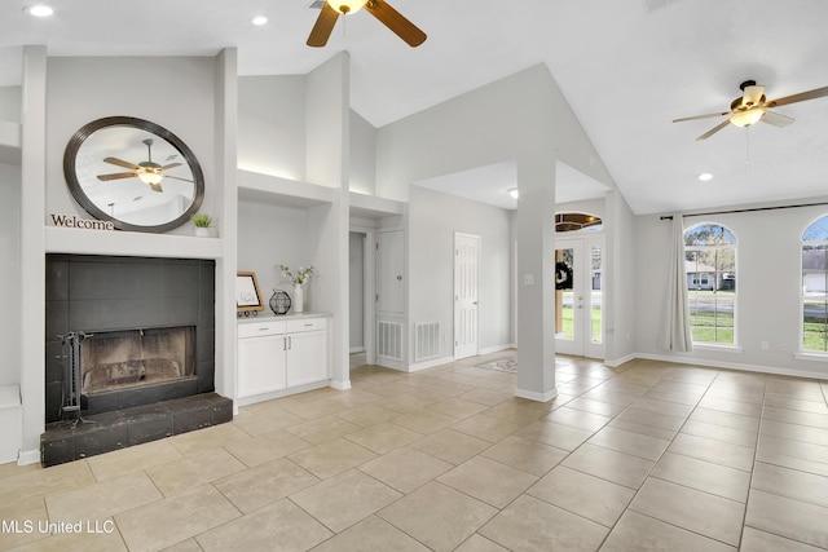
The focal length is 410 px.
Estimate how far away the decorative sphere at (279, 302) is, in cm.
489.1
